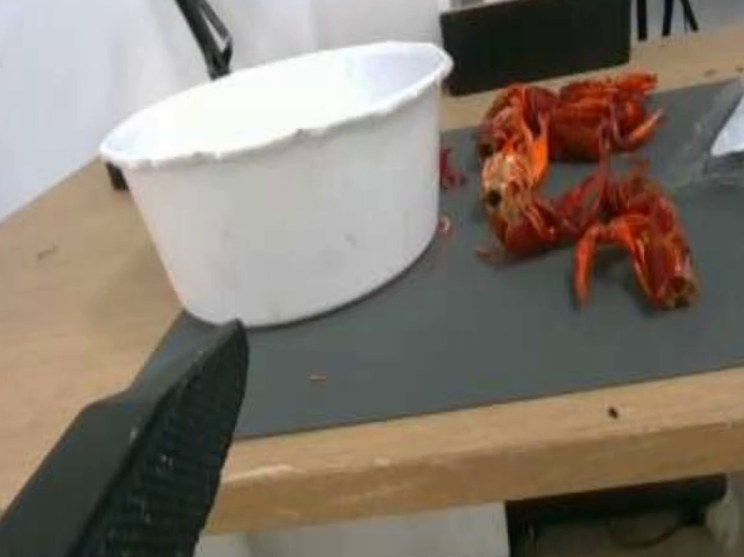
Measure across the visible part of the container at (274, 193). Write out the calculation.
Physical span ≈ 18.2 cm
Edges: (152, 239), (438, 133)
Apparent span = √((438 - 152)² + (239 - 133)²) = 305 px
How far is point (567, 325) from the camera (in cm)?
32.1
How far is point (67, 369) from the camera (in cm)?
37.8
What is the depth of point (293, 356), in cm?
34.2
